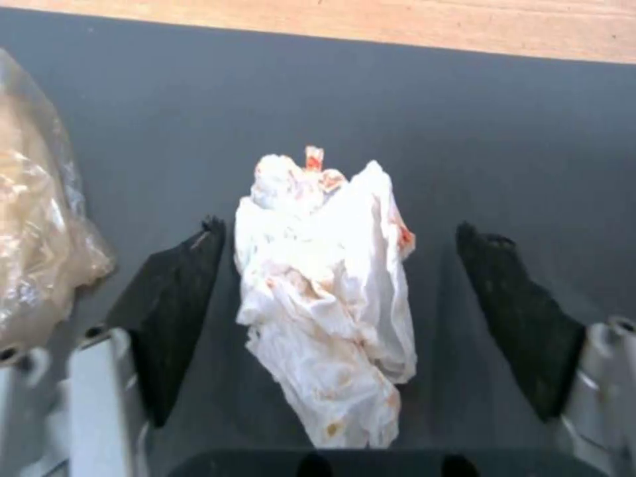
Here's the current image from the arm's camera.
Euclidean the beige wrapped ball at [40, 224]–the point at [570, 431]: 13 centimetres
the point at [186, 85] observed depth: 15 centimetres
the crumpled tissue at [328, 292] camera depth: 9 centimetres
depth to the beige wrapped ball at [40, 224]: 8 centimetres
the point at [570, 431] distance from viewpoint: 8 centimetres
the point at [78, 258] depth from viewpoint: 9 centimetres
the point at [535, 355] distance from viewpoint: 8 centimetres
